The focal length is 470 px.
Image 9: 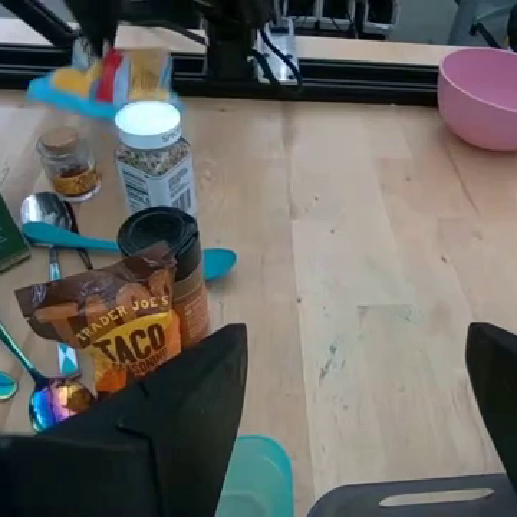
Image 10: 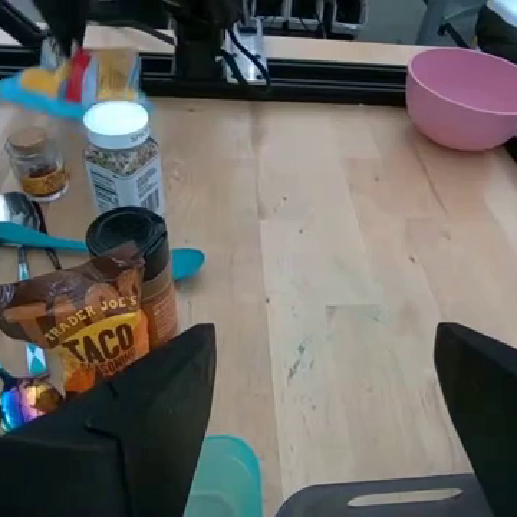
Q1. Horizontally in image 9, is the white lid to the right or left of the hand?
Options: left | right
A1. left

